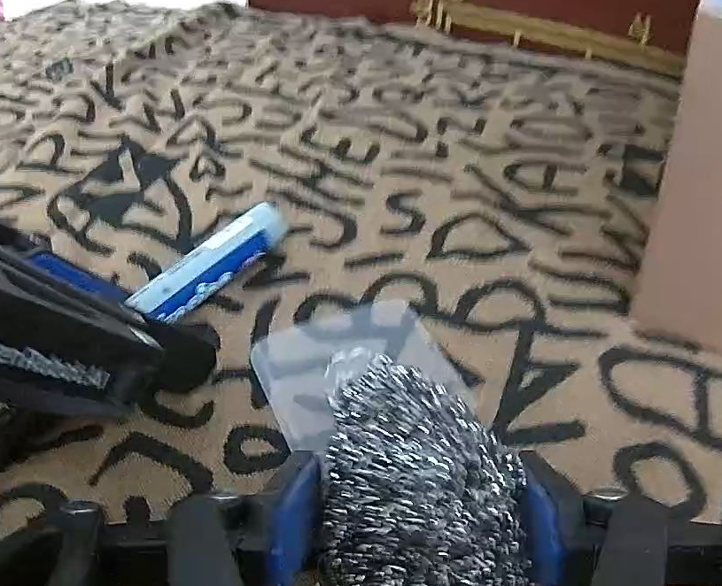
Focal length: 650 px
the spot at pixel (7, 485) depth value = 0.177m
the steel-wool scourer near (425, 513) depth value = 0.116m
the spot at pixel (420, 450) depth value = 0.120m
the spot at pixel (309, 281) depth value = 0.254m
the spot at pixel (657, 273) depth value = 0.226m
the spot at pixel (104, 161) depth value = 0.332m
